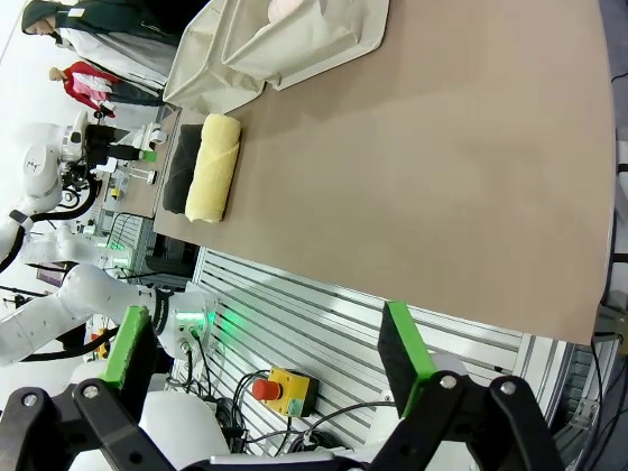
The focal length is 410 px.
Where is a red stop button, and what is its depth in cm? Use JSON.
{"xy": [269, 390], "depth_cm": 64.8}
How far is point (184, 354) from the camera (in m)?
1.04
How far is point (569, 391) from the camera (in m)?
0.75
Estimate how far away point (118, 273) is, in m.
1.98
